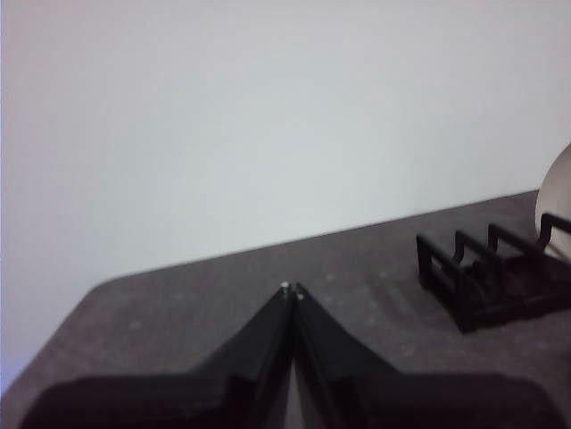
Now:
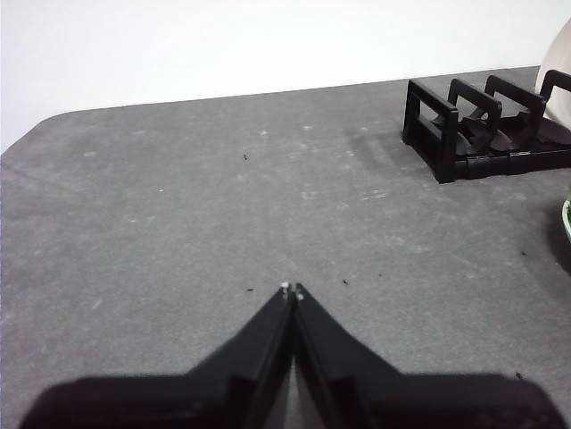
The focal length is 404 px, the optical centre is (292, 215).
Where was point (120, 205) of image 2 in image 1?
hidden
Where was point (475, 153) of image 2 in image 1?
[490, 302]
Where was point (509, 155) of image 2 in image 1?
[523, 301]
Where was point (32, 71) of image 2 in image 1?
[84, 247]
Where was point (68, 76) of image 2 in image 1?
[114, 248]
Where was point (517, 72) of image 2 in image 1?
[519, 199]
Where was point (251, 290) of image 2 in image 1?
out of view
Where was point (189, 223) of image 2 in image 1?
hidden
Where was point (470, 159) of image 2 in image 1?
[487, 308]
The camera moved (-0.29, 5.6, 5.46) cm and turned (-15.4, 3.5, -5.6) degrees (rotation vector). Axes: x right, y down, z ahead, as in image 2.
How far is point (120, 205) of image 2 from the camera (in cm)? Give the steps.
In image 1: hidden, so can't triangulate
Estimated depth ≈ 43.1 cm
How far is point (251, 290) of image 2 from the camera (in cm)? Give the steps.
In image 1: out of view, so can't triangulate
Estimated depth ≈ 31.0 cm
